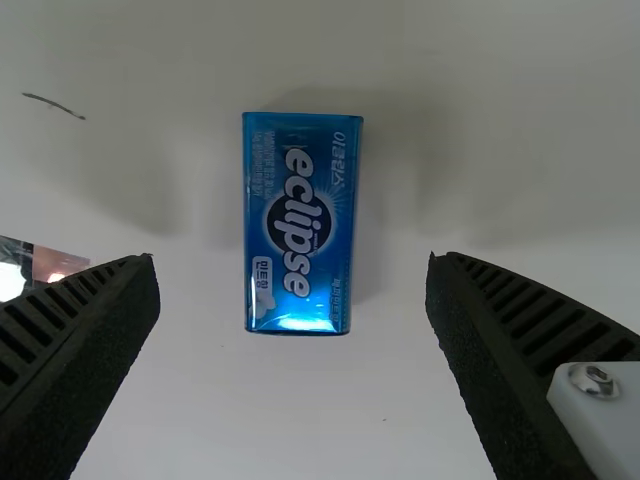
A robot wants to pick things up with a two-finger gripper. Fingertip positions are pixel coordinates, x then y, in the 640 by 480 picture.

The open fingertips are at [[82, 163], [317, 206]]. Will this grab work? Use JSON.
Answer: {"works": false, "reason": "finger_hits_object"}

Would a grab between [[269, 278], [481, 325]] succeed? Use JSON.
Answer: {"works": false, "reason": "finger_hits_object"}

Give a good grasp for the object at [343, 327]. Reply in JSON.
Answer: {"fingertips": [[222, 218], [382, 225]]}

